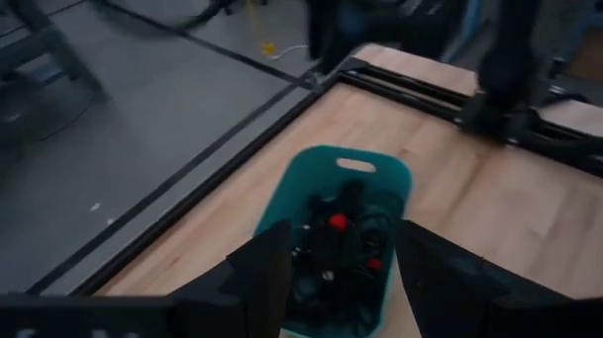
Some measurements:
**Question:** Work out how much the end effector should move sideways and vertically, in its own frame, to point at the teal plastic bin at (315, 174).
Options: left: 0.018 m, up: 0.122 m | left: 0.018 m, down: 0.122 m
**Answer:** left: 0.018 m, down: 0.122 m

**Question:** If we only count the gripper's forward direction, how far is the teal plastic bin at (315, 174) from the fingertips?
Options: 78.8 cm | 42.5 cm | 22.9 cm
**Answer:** 42.5 cm

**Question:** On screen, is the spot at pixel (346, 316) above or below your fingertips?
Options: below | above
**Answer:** below

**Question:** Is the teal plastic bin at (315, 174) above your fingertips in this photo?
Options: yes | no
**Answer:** yes

